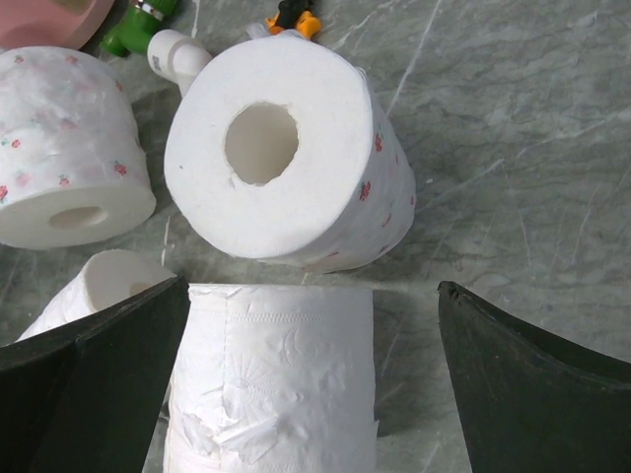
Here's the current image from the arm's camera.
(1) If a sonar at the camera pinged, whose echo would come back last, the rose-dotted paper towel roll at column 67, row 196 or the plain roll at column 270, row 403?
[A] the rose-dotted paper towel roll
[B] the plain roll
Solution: [A] the rose-dotted paper towel roll
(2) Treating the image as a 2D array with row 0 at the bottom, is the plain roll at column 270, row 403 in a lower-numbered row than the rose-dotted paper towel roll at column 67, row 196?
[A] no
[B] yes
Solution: [B] yes
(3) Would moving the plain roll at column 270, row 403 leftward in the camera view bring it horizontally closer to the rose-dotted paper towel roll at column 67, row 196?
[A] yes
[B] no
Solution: [A] yes
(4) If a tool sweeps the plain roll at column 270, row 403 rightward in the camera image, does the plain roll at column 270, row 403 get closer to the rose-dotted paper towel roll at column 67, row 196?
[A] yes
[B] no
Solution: [B] no
